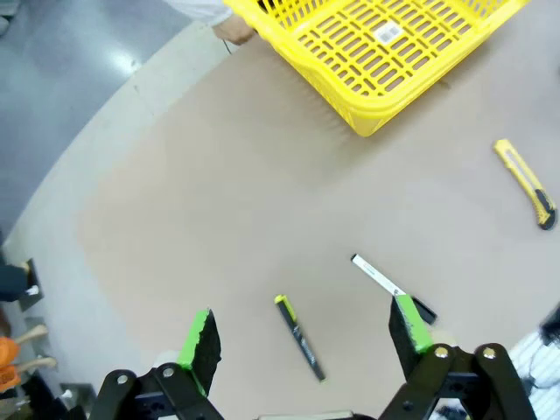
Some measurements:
What's the camera's distance to the pen located at column 299, row 336? Tell me briefly.
Answer:
Roughly 38.3 centimeters.
Between pixel column 156, row 87 and the pen located at column 299, row 336, how far is it? Tell me briefly.
Answer:
About 156.2 centimeters apart.
Of pixel column 391, row 359 and pixel column 87, row 267, is the latter farther from the camera?
Answer:
yes
At what distance from the camera does pixel column 546, row 142 appear? Tell me briefly.
Answer:
Depth: 32.6 centimeters.
Is it the case that pixel column 60, row 400 is closer to the camera than pixel column 412, row 208?
Answer:
no
I'd like the distance from the camera to pixel column 156, row 87. Answer in a sentence.
Answer:
The depth is 152.1 centimeters.
Pixel column 391, row 359 and pixel column 412, row 208: distance? Tell me briefly.
Answer:
Estimated: 19.6 centimeters.
Give an estimate of the distance between pixel column 60, row 400 and pixel column 87, row 267. Tell me briefly.
Answer:
Just about 104.1 centimeters.
